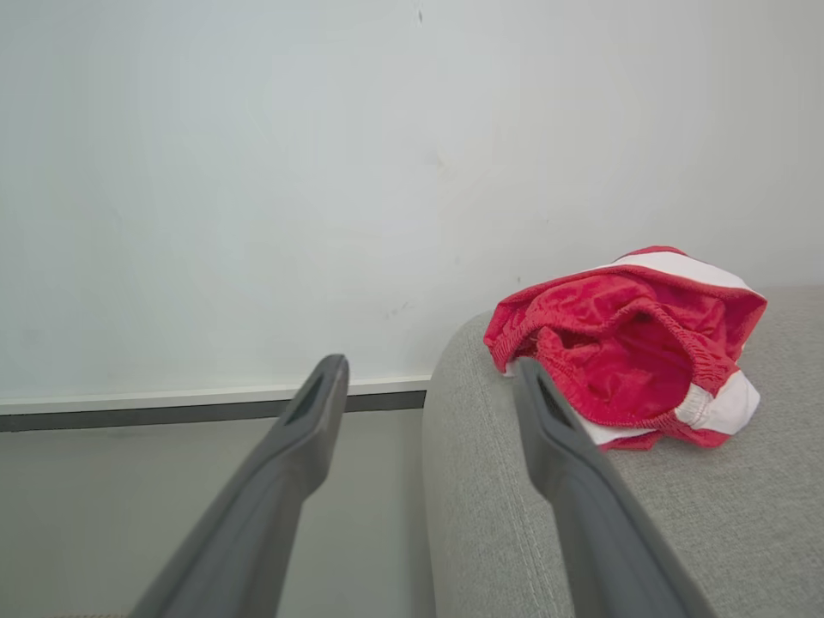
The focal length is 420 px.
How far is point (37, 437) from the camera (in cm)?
69.8
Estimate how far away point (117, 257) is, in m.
0.574
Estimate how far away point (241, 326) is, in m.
0.654
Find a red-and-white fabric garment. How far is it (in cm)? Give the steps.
Position in the image: (633, 327)
Endpoints: (488, 347), (742, 347)
Span in pixels = 742 − 488 = 254 px
Physical span ≈ 16.6 cm
Depth = focal length × physical span / span in pixels = 420 × 16.6 / 254 = 27.4 cm
